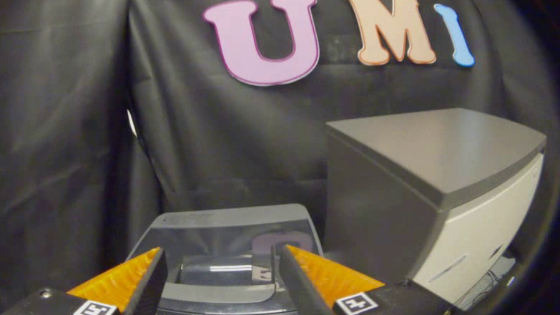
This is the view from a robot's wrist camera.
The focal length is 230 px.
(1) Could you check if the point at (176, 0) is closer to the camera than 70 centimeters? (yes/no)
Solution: yes
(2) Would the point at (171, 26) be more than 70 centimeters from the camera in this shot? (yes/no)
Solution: no
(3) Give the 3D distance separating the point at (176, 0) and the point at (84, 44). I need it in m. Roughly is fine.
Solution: 0.25 meters
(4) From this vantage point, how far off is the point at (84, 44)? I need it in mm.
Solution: 315 millimeters
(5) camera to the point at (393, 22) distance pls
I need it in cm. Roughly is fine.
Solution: 43 centimeters
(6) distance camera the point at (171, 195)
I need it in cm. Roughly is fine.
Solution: 55 centimeters
